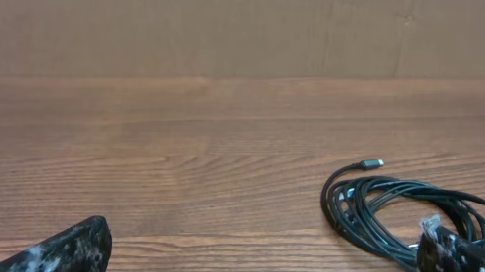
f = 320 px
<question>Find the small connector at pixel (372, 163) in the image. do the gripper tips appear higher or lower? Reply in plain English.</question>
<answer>In the image, the gripper tips appear lower than the small connector at pixel (372, 163).</answer>
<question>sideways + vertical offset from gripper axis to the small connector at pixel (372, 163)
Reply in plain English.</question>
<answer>Move the gripper 4.9 inches to the right and 5.4 inches down.</answer>
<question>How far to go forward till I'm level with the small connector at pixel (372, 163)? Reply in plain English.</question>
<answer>Something like 9.8 inches.</answer>
